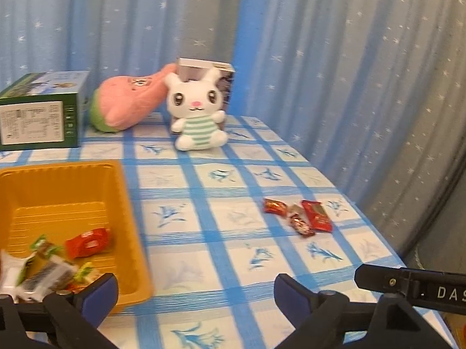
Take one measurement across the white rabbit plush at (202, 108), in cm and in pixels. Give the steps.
Actual size ≈ 11.7 cm
Edges: (169, 112), (221, 107)
Size in pixels = sqrt((221 - 169)^2 + (112 - 107)^2) = 52 px
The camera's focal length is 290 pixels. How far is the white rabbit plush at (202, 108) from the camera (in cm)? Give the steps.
Distance = focal length * actual size / size in pixels = 290 * 11.7 / 52 = 65.2 cm
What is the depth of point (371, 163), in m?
1.04
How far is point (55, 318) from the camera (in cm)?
7.6
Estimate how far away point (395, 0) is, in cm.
63.3
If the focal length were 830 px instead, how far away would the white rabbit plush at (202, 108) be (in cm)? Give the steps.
Distance = focal length * actual size / size in pixels = 830 * 11.7 / 52 = 186.8 cm
